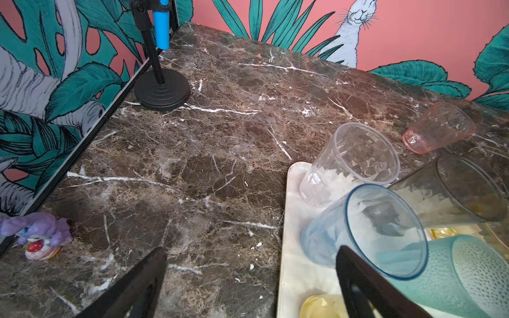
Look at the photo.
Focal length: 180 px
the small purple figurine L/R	Left
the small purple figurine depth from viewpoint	0.21 m
